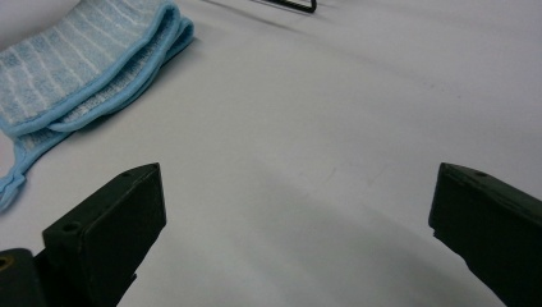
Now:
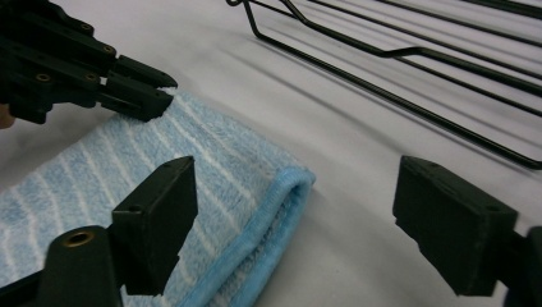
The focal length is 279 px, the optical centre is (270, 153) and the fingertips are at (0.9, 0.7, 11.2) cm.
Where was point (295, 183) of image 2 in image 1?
[167, 7]
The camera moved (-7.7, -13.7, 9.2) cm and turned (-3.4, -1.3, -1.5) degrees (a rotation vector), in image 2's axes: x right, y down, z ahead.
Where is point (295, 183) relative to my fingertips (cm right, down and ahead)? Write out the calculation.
Match in image 1: (167, 7)
Lens distortion: small
With the camera's turn undone = (167, 7) rotated by (3.4, 1.3, 1.5) degrees = (175, -16)
Parallax in y = -16 - 183 = -199 px
Pixels from centre = -16 - 153 = -169 px
Depth = (focal length * move down - pixels from centre * move ahead) / parallax = (279 * (-13.7) - (-169) * 9.2) / (-199) = (-3822.3 - (-1554.8)) / (-199) = -2267.5 / (-199) = 11.4 cm
Right of the camera = (x - centre x) * depth / focal length = (295 - 270) * 11.4 / 279 = 1.0 cm
Down from the camera = (y - centre y) * depth / focal length = (183 - 153) * 11.4 / 279 = 1.2 cm
From the fingertips = (right, down, depth) - fingertips = (1.0, 1.2, 11.4) - (0.9, 0.7, 11.2) = (0.1, 0.5, 0.2) cm
Between the fingers? yes
